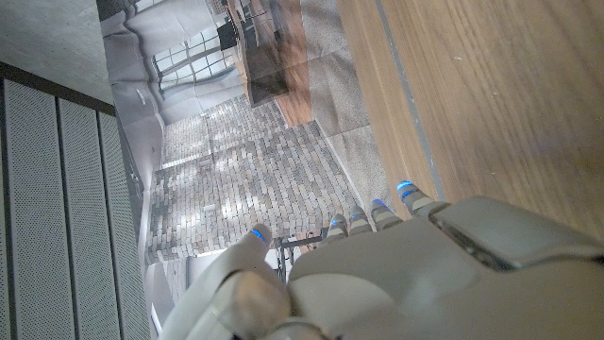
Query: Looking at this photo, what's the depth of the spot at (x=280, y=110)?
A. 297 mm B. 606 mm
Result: B
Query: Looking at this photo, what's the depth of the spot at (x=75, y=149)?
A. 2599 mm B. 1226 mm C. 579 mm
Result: B
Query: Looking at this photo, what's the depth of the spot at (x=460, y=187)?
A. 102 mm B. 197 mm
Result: B
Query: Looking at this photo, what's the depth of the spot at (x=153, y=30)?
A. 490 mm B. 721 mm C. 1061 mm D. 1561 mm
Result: B
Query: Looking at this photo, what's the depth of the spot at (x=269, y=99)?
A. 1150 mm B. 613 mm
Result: B
